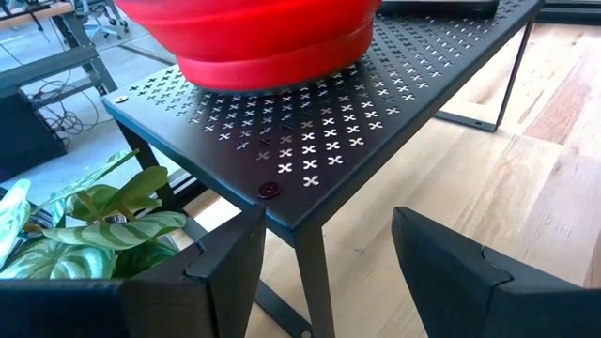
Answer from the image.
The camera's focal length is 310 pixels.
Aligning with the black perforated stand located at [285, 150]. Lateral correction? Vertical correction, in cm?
1.9 left, then 1.3 up
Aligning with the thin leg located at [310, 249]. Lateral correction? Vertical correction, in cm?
0.7 left, then 2.0 down
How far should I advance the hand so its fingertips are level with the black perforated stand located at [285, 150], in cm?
5.1
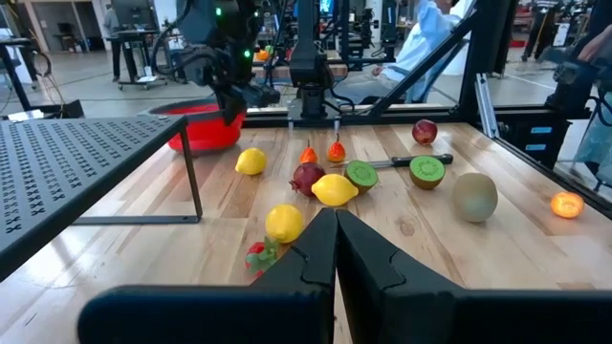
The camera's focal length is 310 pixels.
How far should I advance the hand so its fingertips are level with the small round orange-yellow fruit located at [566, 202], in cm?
24.6
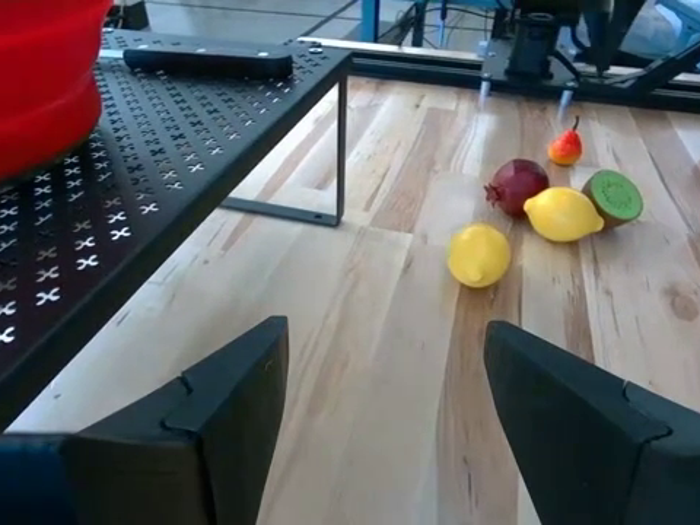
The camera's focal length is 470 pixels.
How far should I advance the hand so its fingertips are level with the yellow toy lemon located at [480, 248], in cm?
21.2
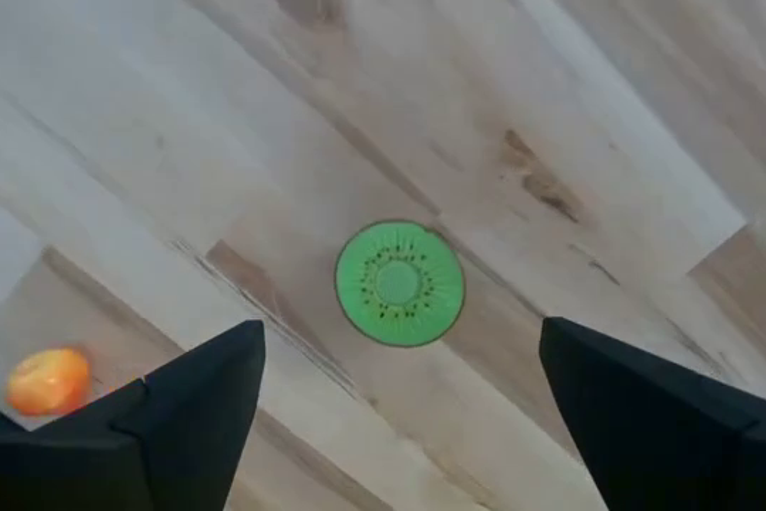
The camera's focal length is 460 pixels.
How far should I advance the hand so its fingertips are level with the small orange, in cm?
7.0
